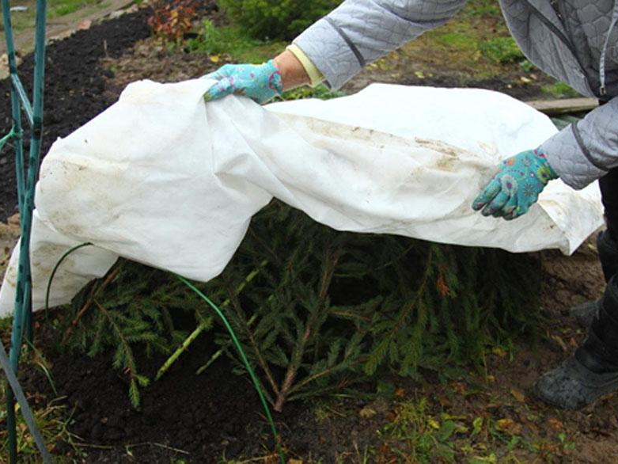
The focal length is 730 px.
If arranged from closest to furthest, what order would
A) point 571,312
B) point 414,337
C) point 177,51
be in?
point 414,337 < point 571,312 < point 177,51

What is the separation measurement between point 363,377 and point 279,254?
0.45 meters

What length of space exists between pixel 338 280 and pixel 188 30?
3.56m

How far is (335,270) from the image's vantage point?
2.31 metres

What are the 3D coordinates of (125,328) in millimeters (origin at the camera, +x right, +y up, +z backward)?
(-523, -276, -2080)

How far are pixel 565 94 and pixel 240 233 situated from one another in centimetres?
338

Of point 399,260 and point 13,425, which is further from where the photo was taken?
point 399,260

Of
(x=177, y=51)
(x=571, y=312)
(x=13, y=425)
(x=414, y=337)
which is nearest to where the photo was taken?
(x=13, y=425)

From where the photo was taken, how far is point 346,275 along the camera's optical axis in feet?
7.42

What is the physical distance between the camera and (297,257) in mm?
2197

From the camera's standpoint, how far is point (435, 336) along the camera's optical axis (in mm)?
2267

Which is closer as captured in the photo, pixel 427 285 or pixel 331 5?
pixel 427 285

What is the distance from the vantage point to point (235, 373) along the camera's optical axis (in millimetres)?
2164

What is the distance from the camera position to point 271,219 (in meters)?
2.26

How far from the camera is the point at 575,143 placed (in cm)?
188

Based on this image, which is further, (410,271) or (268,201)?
(410,271)

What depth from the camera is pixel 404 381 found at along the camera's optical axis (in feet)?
7.59

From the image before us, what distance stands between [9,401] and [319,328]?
0.85m

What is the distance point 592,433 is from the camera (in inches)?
89.6

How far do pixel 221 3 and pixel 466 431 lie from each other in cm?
419

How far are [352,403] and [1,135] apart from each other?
2727 millimetres

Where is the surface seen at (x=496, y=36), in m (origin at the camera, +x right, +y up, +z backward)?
(1.43, 1.49, -5.57)

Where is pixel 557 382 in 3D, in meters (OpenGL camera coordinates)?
(0.79, -0.48, -2.32)
